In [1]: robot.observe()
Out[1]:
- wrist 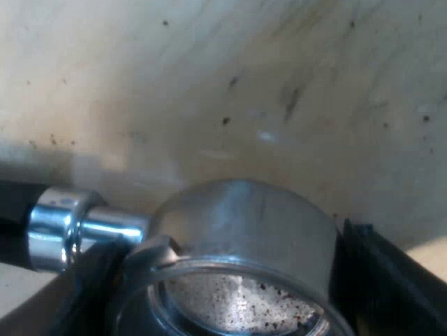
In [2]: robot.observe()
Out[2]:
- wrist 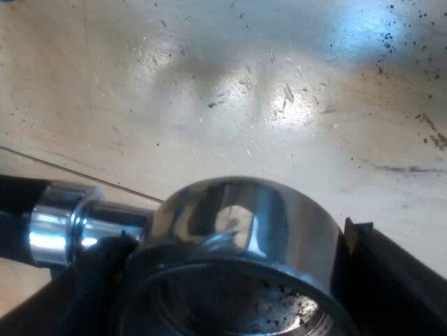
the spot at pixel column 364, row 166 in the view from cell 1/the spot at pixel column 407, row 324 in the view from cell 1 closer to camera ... the spot at pixel column 407, row 324 in the view from cell 1
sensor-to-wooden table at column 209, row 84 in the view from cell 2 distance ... 27 centimeters
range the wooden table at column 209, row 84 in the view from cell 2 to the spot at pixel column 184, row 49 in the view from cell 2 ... 3 centimeters
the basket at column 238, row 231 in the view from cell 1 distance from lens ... 9 centimeters
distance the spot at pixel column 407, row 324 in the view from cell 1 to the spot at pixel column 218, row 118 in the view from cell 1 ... 6 centimeters
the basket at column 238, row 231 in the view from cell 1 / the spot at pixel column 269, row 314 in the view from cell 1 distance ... 4 centimeters
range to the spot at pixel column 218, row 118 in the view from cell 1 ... 11 centimeters
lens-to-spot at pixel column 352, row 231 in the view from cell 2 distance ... 11 centimeters
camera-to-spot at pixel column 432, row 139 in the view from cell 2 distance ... 23 centimeters
